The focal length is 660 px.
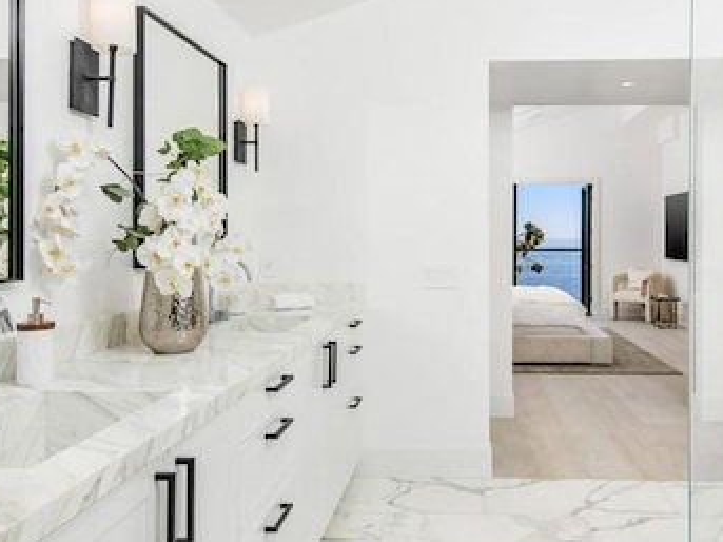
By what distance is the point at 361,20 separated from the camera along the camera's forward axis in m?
3.36

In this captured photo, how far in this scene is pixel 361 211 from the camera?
3.43 m

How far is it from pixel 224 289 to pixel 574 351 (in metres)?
4.15

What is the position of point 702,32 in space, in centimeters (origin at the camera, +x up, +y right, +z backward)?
(66, 95, -171)

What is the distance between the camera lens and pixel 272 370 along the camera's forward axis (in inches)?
74.6

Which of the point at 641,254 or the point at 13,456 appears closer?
the point at 13,456

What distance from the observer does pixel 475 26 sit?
3.27 metres

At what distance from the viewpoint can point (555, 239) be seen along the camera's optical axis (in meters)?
11.6

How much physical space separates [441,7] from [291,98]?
896 millimetres

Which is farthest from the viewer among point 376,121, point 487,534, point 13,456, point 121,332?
point 376,121

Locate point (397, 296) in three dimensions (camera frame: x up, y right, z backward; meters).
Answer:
(-0.13, 0.20, -3.43)

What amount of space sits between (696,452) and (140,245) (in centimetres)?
174

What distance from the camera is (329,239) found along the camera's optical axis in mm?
3465

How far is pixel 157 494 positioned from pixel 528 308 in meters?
6.23

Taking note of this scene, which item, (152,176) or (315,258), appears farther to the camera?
(315,258)

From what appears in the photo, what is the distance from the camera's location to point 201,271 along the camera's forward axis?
6.98 ft

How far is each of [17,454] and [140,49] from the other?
4.63ft

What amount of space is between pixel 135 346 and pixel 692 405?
1.73 meters

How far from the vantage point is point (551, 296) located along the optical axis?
7.87 metres

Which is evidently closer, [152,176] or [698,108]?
[698,108]

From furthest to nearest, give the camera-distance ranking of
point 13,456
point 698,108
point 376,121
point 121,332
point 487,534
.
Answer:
point 376,121 > point 487,534 > point 121,332 > point 698,108 > point 13,456

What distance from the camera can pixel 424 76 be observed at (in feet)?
10.9

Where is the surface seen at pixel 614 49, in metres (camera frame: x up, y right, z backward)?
(1.11, 1.27, -3.15)
